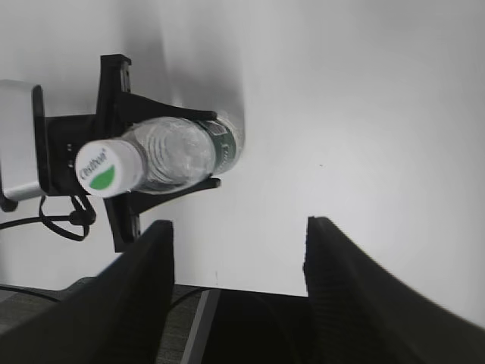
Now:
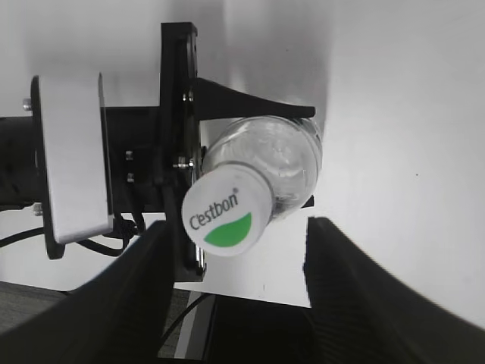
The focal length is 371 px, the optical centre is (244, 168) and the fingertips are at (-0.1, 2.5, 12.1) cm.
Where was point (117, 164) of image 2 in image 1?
[62, 153]
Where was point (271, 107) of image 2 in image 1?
[178, 111]
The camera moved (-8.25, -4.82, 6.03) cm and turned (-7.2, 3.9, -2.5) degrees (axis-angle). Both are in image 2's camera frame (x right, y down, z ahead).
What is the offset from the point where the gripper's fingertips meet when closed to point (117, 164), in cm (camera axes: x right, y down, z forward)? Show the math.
In image 1: (62, 153)
Lens distortion: small
With the camera's turn undone = (62, 153) rotated by (7.2, -3.9, 2.5) degrees = (28, 95)
Shift in x = 28 − 117 = -89 px
Pixels from centre = 28 − 244 = -216 px
Depth = (focal length × move right − pixels from centre × move ahead) ÷ shift = (371 × (-8.25) − (-216) × 6.03) ÷ (-89) = (-3060.75 − (-1302.48)) ÷ (-89) = -1758.27 ÷ (-89) = 19.8 cm
Right of the camera = (x − centre x) × depth ÷ focal length = (117 − 244) × 19.8 ÷ 371 = -6.8 cm
Down from the camera = (y − centre y) × depth ÷ focal length = (164 − 168) × 19.8 ÷ 371 = -0.2 cm
From the fingertips = (right, down, depth) − fingertips = (-6.8, -0.2, 19.8) − (-0.1, 2.5, 12.1) = (-6.7, -2.7, 7.7) cm
If I closed now, would that point be between the fingertips? no
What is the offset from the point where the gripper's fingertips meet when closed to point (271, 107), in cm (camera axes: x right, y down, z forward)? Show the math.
In image 1: (178, 111)
Lens distortion: small
With the camera's turn undone = (178, 111) rotated by (7.2, -3.9, 2.5) degrees = (153, 57)
Shift in x = 153 − 271 = -118 px
Pixels from centre = 153 − 244 = -91 px
Depth = (focal length × move right − pixels from centre × move ahead) ÷ shift = (371 × (-8.25) − (-91) × 6.03) ÷ (-118) = (-3060.75 − (-548.73)) ÷ (-118) = -2512.02 ÷ (-118) = 21.3 cm
Right of the camera = (x − centre x) × depth ÷ focal length = (271 − 244) × 21.3 ÷ 371 = 1.6 cm
Down from the camera = (y − centre y) × depth ÷ focal length = (107 − 168) × 21.3 ÷ 371 = -3.5 cm
From the fingertips = (right, down, depth) − fingertips = (1.6, -3.5, 21.3) − (-0.1, 2.5, 12.1) = (1.7, -6.0, 9.2) cm
If I closed now, would that point be between the fingertips? no
